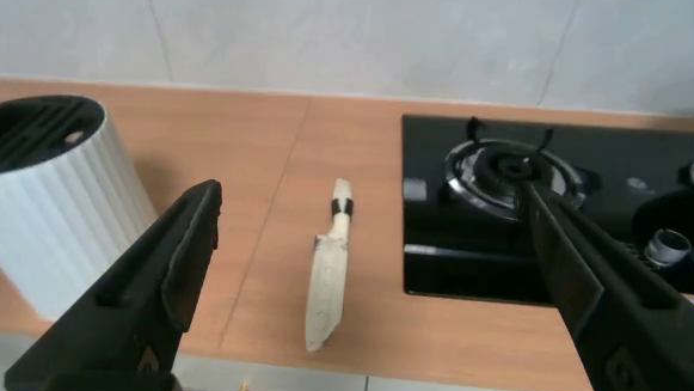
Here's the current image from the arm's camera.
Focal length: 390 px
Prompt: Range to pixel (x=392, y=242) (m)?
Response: It's about 0.533 m away.

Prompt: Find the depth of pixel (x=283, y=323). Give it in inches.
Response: Looks like 17.1 in.

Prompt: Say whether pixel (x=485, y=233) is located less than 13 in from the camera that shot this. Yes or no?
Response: No.

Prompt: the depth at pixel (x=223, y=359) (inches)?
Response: The camera is 15.8 in from pixel (x=223, y=359).

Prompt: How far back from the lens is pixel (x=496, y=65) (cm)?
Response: 78.8 cm from the camera.

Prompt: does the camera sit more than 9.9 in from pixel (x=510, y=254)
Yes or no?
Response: Yes.

